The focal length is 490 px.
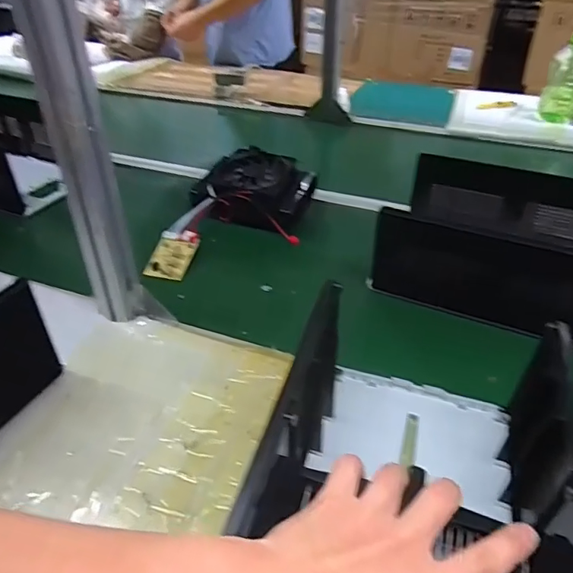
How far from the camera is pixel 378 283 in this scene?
70.4 centimetres

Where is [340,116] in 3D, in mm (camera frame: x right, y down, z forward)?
(134, -426, 1240)

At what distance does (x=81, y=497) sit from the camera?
45.3 cm

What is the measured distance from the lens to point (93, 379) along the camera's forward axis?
0.558 metres

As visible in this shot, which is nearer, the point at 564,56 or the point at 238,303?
the point at 238,303

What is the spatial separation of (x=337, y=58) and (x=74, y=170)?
86.3 cm

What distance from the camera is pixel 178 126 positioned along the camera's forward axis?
200.3 cm

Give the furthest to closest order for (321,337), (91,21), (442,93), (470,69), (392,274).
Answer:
(470,69) > (91,21) > (442,93) > (392,274) > (321,337)

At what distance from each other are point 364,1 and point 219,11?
109.4cm

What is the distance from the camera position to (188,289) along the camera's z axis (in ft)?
2.351

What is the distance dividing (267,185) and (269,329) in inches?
11.13

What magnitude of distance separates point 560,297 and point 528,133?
28.03 inches

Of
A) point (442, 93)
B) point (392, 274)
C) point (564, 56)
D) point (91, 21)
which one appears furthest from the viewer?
point (91, 21)

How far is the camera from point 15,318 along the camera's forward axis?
1.592 feet

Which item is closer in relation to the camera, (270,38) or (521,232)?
(521,232)

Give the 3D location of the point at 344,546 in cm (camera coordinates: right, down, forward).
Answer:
(3.0, 13.2, 25.2)

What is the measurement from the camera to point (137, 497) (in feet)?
1.486

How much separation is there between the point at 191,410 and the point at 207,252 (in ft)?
0.986

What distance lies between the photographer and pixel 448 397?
0.523 m

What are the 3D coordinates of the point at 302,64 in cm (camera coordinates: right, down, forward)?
(7.8, -110.7, 246.6)

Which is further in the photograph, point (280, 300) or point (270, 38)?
point (270, 38)

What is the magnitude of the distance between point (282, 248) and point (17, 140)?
0.695 metres

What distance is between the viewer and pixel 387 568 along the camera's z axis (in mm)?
250
